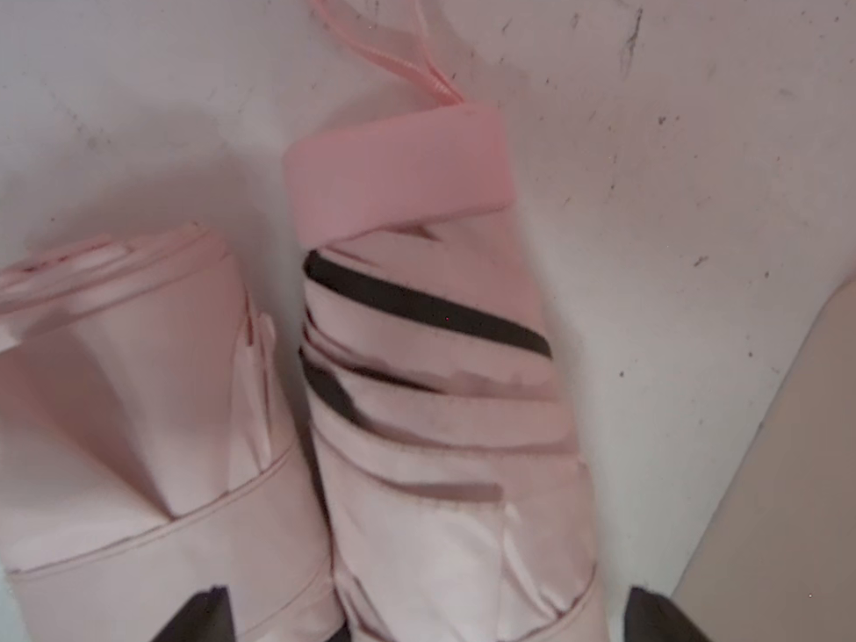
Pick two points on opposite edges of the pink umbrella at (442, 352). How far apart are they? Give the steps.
Actual span: about 5.7 cm
Edge pixels: (306, 373), (545, 337)
Span in pixels = sqrt((545 - 306)^2 + (373 - 337)^2) = 242 px
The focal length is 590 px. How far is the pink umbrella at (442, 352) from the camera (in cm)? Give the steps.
Depth = focal length * actual span / span in pixels = 590 * 5.7 / 242 = 13.9 cm
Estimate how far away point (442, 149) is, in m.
0.137
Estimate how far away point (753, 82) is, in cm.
16.9
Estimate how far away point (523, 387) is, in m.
0.134
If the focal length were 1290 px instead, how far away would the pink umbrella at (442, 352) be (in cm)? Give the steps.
Depth = focal length * actual span / span in pixels = 1290 * 5.7 / 242 = 30.4 cm
